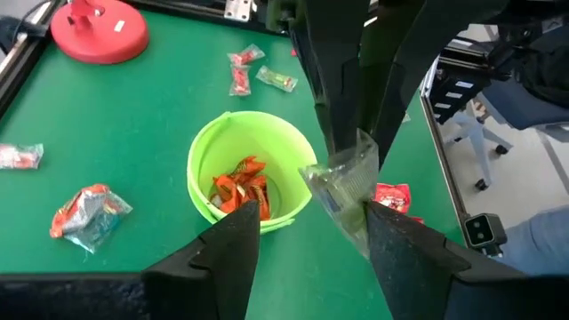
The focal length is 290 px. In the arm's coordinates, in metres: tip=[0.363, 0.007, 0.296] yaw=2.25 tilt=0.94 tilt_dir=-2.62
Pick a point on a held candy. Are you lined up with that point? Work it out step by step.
Held candy: pixel (342, 181)
Where the gripper would land if it went straight down: (313, 213)
Offset right in the image ≈ 0.006 m
Offset up in the image ≈ 0.006 m
Image right, in the arm's axes = (cos(yaw), sin(yaw)) = (cos(2.25), sin(2.25)) = (-0.628, 0.778)
Image up, in the arm's axes = (-sin(yaw), cos(yaw)) = (-0.778, -0.628)
Move = offset right × image right + offset up × image up = 0.006 × (-0.628, 0.778) + 0.006 × (-0.778, -0.628) = (-0.008, 0.001) m
Goal = tip + move = (0.363, 0.007) + (-0.008, 0.001) = (0.355, 0.008) m
Length of the move = √((-0.008)² + 0.001²) = 0.008 m
Lined up (within 0.02 m)? 0.008 < 0.02, so yes
